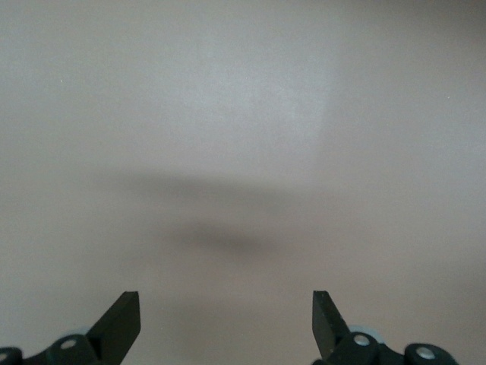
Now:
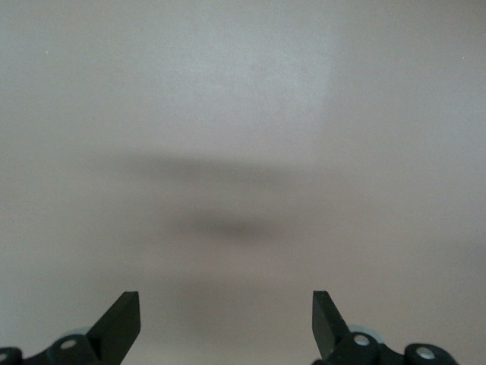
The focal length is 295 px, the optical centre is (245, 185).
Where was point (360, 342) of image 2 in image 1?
on the gripper
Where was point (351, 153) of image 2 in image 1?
[344, 182]
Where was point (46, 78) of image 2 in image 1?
[58, 104]
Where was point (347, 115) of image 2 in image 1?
[341, 146]
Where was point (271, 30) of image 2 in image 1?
[271, 67]
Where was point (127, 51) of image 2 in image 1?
[135, 81]
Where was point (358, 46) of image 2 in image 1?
[352, 84]
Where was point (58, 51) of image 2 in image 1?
[71, 80]
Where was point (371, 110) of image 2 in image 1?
[364, 143]
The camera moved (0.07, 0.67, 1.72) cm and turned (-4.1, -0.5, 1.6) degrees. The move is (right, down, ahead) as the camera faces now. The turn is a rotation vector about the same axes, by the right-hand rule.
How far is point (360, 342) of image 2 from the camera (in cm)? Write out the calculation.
In image 1: it moves with the camera, so can't triangulate
Depth by eye ~ 10.2 cm
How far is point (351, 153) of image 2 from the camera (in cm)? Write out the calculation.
In image 1: (344, 182)
Lens distortion: small
Corrected for the turn = (344, 182) rotated by (4.1, 0.5, -1.6) degrees = (347, 158)
Parallax in y = 158 - 153 = 5 px, too small to triangulate
Depth by eye ~ 43.6 cm
